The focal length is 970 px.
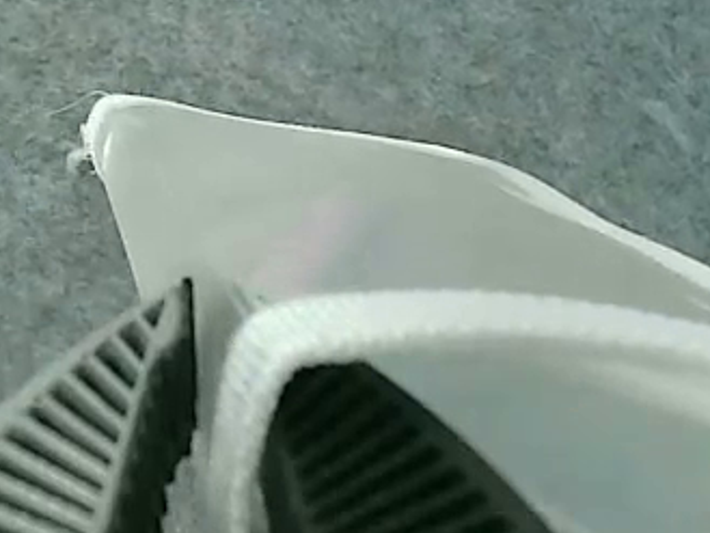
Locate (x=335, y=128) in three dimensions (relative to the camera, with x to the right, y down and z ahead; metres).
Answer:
(-0.006, -0.046, 0.321)

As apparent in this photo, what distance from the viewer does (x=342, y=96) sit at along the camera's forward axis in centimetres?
32.6

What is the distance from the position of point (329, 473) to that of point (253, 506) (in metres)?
0.020

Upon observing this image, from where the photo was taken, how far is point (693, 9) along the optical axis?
0.392 metres

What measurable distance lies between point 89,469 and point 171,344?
0.101ft

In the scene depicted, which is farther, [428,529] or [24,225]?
[24,225]

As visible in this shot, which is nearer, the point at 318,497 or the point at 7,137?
the point at 318,497

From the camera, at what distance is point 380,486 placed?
4.01 inches

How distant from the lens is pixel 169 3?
12.55 inches

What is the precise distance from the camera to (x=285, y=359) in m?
0.116

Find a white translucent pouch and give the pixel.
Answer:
[475, 234]

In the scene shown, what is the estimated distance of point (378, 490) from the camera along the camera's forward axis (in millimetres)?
101

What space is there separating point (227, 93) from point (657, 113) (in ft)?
0.532

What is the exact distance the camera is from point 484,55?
351 millimetres

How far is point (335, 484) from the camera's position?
103 millimetres

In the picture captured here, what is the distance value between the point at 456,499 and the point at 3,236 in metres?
0.208

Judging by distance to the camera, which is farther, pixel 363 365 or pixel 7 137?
pixel 7 137

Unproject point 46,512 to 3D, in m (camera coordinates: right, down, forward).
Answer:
(-0.030, 0.024, 0.094)
